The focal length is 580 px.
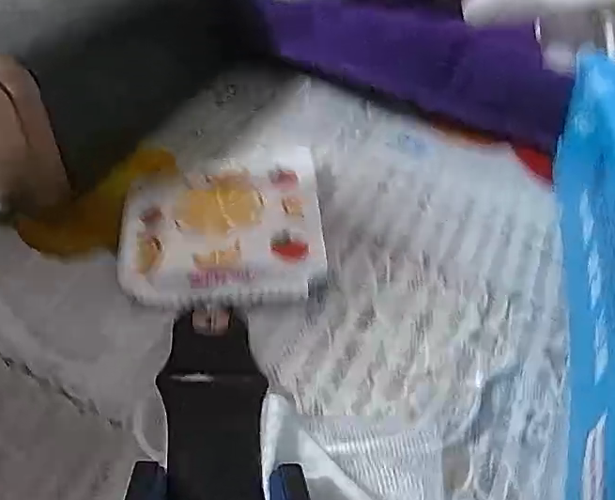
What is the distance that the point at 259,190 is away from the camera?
0.640 ft

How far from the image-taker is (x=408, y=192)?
207 mm

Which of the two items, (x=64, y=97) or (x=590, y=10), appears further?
(x=590, y=10)

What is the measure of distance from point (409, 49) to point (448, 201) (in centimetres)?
6.2

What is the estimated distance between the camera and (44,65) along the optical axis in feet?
0.523

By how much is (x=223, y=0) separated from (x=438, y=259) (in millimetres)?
140

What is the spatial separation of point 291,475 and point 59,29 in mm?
151

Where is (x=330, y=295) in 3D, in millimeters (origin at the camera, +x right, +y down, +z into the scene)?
(7, 14, 173)

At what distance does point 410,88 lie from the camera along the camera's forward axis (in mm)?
222

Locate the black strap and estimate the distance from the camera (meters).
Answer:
(211, 437), 0.121 meters

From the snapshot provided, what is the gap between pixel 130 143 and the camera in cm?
21.2

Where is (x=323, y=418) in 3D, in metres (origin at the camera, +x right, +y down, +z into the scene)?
(0.005, 0.043, 0.144)

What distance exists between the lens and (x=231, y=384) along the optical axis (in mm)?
137

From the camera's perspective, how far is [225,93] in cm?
24.8

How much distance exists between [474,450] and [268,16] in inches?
7.49

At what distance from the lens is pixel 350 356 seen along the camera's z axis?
0.518 feet

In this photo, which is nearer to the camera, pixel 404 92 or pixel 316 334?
pixel 316 334
